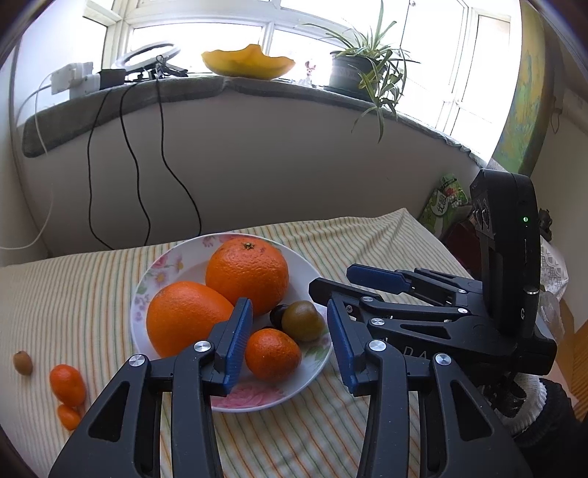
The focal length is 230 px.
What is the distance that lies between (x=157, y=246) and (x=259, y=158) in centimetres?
25.0

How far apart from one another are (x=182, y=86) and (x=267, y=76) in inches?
6.09

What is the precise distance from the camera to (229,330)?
0.280 ft

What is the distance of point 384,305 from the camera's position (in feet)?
0.37

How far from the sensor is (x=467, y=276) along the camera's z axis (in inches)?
11.66

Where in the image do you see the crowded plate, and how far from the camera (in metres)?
(154, 280), 0.176 metres

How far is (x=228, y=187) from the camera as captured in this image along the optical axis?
41.9 cm

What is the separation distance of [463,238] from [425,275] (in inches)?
26.21

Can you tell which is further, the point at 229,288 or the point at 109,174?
the point at 109,174

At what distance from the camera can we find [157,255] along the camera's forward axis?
231 millimetres

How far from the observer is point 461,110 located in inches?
50.21

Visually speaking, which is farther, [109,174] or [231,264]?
[109,174]

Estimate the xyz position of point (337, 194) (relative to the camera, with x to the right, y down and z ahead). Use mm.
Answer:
(108, -110, 541)

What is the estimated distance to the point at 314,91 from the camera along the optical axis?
35.5 cm

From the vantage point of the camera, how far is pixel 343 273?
0.27 m

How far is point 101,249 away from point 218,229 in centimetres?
27.6

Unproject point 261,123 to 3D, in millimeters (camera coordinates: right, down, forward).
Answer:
(-57, -204, 358)

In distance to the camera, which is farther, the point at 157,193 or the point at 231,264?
the point at 157,193
